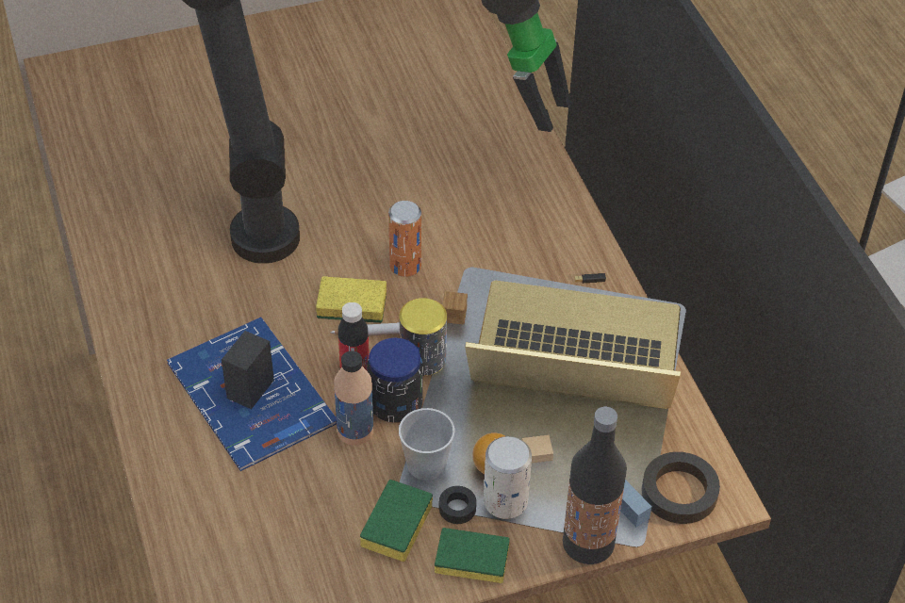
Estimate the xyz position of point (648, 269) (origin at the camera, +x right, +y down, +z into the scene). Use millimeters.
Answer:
(412, -67, 3390)

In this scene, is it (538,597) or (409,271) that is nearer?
(409,271)

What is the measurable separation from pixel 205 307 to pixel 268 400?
23.2cm

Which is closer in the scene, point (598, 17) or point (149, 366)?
point (149, 366)

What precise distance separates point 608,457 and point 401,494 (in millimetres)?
354

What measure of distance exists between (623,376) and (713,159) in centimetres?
71.0

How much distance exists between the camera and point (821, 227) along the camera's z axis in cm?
257.3

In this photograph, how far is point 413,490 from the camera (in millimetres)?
2360

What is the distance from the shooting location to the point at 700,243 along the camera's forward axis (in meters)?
3.076

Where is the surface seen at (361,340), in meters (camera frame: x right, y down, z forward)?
(-0.139, 0.060, 2.464)

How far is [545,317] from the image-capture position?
8.569 ft

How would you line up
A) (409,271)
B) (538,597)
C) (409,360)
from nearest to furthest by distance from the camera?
(409,360), (409,271), (538,597)

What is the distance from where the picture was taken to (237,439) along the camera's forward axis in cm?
244.5

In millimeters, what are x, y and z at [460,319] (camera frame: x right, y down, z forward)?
(13, 30, 2605)

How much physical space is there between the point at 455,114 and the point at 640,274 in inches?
27.15

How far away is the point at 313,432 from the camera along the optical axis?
246.3cm

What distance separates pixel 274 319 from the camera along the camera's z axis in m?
2.618

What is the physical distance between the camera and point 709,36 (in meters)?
2.839

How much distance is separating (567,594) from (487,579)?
3.398ft

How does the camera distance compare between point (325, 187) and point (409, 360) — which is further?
point (325, 187)

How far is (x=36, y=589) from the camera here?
3281 mm

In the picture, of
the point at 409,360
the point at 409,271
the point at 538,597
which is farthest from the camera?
the point at 538,597

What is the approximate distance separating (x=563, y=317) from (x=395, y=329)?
27.3 cm
